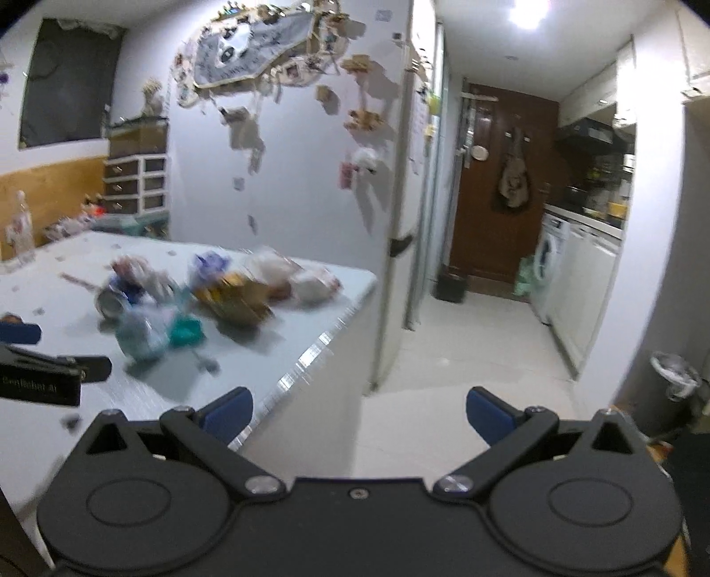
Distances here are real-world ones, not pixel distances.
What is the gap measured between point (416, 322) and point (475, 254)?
4.336 feet

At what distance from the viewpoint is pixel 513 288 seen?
10.001 ft

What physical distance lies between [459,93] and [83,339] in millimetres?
3088

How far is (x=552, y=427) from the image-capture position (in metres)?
0.077

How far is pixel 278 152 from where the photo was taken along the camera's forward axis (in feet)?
3.890

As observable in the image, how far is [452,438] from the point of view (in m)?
1.253

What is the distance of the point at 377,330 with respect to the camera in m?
1.382

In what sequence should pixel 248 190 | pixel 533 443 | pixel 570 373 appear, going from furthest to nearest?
pixel 570 373 > pixel 248 190 > pixel 533 443

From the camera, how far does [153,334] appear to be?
303 millimetres

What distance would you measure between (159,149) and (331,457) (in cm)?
157.3

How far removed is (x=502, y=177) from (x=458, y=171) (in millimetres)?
438

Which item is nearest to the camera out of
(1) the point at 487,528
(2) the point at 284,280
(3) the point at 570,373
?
(1) the point at 487,528

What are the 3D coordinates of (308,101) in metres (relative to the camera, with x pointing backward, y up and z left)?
(-1.074, 0.787, 0.210)

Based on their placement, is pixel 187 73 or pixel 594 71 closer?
pixel 187 73

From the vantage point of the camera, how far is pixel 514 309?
260.9 centimetres

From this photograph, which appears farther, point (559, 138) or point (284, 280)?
point (559, 138)

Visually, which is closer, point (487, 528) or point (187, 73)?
point (487, 528)

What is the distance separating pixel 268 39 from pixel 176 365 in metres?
1.358

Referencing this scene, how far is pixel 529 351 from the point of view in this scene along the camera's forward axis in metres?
1.950

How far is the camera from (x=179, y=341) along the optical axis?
1.213 feet

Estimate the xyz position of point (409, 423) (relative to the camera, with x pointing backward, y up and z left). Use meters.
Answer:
(-1.331, -0.486, -0.195)

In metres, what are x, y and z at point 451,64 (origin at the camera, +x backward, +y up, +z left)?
(-2.111, 2.005, -0.727)

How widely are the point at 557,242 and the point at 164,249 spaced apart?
8.283 ft
